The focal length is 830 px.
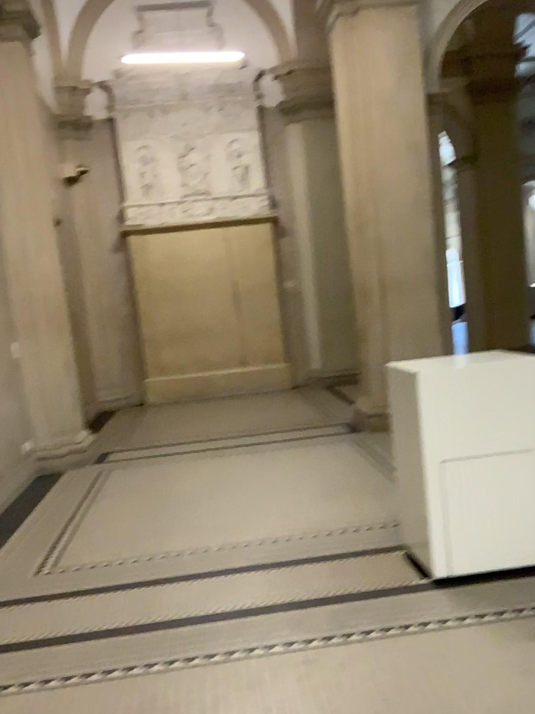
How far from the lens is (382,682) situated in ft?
9.43

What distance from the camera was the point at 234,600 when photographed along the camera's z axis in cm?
386

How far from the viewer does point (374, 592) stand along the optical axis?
3.77 metres

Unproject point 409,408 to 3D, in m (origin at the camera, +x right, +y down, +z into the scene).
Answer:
(0.66, 0.24, 3.80)

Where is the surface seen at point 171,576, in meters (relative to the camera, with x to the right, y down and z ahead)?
(-0.50, 1.14, 4.26)

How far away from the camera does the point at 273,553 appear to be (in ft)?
14.6

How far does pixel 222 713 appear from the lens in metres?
2.80

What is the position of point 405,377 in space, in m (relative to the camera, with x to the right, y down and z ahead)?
(0.64, 0.10, 3.81)

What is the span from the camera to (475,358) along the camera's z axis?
3.80 metres

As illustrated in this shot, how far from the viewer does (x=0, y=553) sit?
16.2 ft

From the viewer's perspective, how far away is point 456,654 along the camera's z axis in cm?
302

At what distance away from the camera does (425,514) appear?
3789 mm
